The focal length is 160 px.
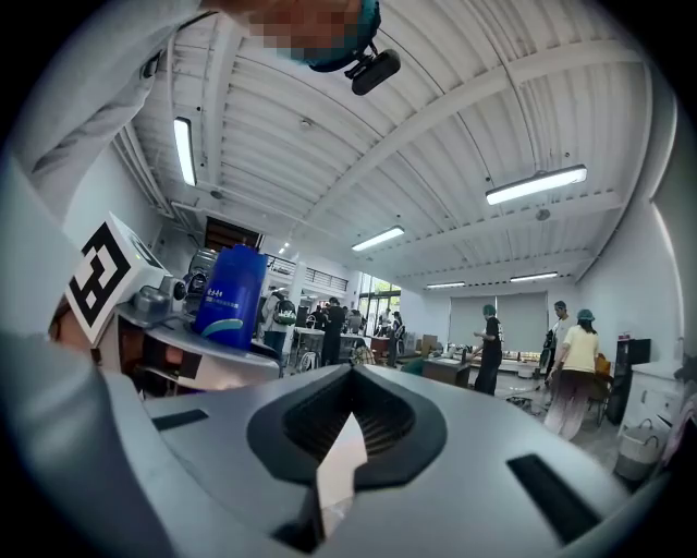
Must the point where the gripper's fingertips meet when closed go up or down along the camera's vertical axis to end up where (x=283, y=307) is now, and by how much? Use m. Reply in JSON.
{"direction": "down", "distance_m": 0.359}

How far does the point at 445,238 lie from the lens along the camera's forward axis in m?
2.655

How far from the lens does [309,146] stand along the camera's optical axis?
151.1 cm

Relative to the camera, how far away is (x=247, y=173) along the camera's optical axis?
1.905 m

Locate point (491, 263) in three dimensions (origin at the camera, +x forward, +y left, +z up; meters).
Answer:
(3.369, -3.518, 0.429)

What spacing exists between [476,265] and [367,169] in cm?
384.8

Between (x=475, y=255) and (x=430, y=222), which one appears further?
(x=475, y=255)

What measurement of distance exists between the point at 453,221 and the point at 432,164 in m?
1.210

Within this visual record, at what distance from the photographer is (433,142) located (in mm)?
1247

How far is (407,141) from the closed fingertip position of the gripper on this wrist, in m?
1.733

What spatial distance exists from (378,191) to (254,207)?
2.316m

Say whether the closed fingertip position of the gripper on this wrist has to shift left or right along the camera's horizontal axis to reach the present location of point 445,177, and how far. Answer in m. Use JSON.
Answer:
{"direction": "right", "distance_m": 1.139}

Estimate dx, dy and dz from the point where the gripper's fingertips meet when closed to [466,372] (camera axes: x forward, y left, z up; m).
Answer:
(1.715, -1.603, -1.219)

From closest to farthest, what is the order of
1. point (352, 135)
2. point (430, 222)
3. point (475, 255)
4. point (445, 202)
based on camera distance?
point (352, 135), point (445, 202), point (430, 222), point (475, 255)

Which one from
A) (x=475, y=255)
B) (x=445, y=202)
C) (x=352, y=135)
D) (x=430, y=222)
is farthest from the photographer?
(x=475, y=255)

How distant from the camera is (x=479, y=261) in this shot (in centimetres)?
342.2

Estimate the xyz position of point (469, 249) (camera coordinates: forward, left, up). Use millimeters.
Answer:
(3022, -2524, 666)

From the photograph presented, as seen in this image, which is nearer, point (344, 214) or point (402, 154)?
point (402, 154)

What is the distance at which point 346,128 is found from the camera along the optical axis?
1.273 metres

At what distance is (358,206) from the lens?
8.059 ft

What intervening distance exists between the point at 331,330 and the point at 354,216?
211.9 cm

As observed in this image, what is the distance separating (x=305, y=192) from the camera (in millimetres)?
2269

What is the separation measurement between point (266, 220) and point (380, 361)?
471.4 cm

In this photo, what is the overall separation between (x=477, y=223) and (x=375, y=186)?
1.755 m

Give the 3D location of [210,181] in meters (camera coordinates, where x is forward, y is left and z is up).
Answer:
(1.740, 2.047, 1.442)

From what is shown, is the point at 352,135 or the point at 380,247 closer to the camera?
the point at 352,135

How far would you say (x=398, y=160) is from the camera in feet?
5.140
